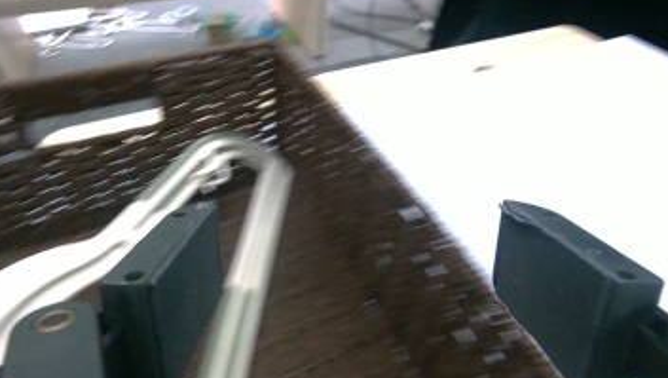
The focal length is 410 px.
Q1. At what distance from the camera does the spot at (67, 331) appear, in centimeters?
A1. 6.0 centimeters.

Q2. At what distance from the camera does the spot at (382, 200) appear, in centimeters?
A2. 22.8 centimeters.

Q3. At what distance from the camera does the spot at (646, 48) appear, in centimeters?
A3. 59.8 centimeters.

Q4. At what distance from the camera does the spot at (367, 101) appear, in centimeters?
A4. 46.7 centimeters.

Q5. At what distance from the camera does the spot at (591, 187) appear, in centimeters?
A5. 38.8 centimeters.

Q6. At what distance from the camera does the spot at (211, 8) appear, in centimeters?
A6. 212.6 centimeters.

